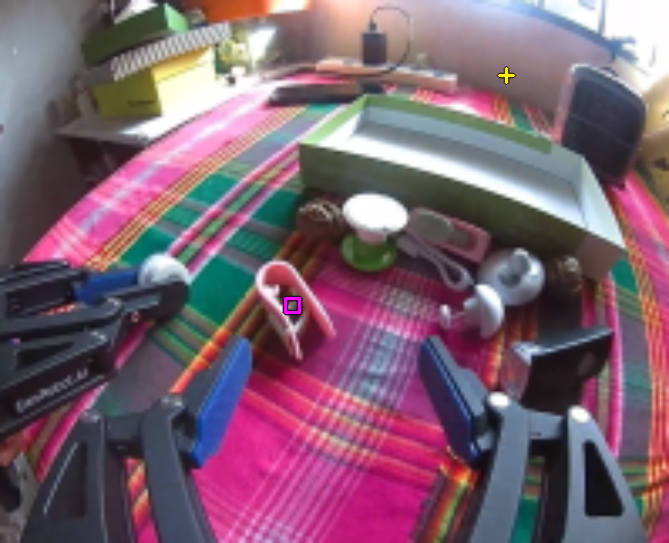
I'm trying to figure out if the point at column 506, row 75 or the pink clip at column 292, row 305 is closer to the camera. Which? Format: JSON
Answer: {"result": "pink clip at column 292, row 305"}
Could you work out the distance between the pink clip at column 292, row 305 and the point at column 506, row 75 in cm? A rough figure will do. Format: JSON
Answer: {"result_cm": 63}
